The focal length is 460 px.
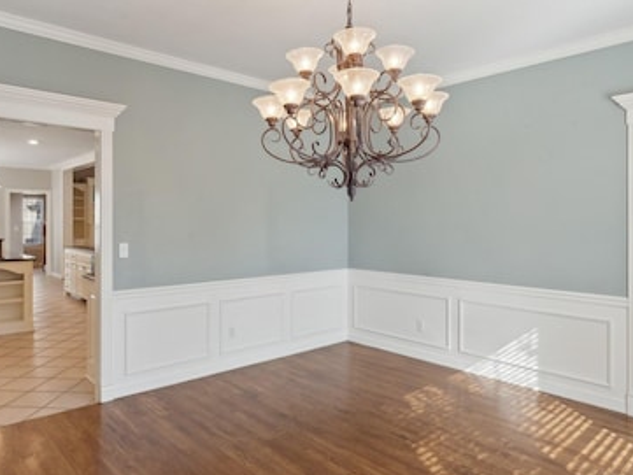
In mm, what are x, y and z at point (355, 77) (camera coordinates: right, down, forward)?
(167, -722, 2081)

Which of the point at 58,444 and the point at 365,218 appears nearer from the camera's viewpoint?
the point at 58,444

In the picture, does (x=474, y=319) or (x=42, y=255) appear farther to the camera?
(x=42, y=255)

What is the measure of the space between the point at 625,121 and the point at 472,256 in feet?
5.21

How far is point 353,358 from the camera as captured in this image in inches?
189

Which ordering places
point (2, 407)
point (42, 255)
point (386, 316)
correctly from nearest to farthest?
point (2, 407)
point (386, 316)
point (42, 255)

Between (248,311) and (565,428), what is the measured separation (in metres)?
2.71

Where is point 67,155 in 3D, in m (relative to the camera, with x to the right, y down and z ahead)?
(-4.67, -1.54, 8.29)

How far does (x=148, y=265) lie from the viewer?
3803mm

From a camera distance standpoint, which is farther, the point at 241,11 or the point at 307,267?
the point at 307,267

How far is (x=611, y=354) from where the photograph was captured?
367cm

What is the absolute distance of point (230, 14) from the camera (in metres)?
3.05

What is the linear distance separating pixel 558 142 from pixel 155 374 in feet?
12.6

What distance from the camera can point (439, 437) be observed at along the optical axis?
3126 mm

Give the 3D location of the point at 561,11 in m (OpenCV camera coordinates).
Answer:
(1.61, -1.50, 3.13)

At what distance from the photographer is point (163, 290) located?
3.88 meters

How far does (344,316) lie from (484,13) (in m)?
3.45

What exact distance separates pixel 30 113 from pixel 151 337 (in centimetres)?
196

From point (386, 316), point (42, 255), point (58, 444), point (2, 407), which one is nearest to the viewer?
point (58, 444)

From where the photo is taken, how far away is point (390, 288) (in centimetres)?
506

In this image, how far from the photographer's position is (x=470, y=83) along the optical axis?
4343 millimetres

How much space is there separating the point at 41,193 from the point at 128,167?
8259 mm

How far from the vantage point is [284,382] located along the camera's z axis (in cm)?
406
